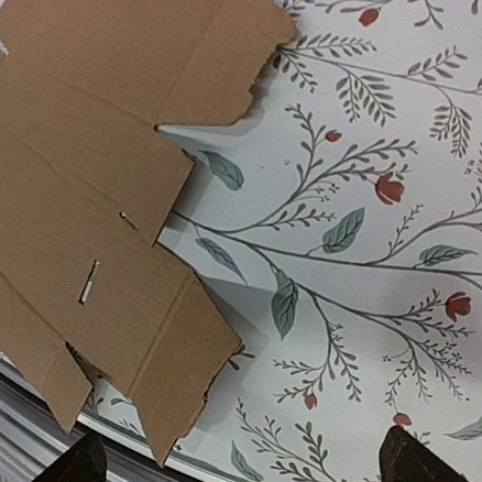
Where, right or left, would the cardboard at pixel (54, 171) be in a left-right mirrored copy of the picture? Right.
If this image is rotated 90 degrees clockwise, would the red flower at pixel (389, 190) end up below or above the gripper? Below.
